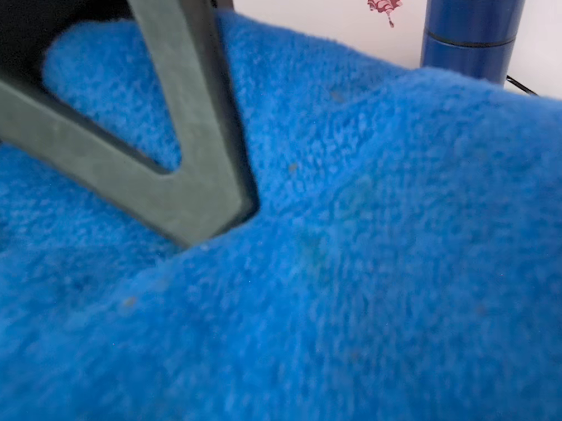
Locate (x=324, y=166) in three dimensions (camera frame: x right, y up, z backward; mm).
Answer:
(7, 7, -60)

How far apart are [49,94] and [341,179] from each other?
5.6cm

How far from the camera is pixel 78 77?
7.3 cm

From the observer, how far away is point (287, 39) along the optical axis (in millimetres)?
67

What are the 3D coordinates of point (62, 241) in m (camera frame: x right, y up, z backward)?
(-0.038, -0.005, -0.075)

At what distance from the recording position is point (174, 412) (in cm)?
5.3

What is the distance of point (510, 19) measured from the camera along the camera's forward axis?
0.217 m

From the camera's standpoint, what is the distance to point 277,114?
0.209 ft

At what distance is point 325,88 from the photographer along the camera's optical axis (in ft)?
0.208

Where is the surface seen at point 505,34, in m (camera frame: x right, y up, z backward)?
(0.149, 0.109, -0.222)

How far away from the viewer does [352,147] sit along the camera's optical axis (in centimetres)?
6.0

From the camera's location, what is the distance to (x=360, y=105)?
0.061 metres

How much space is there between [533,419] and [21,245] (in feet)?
0.285

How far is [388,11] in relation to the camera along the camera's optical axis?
585 mm
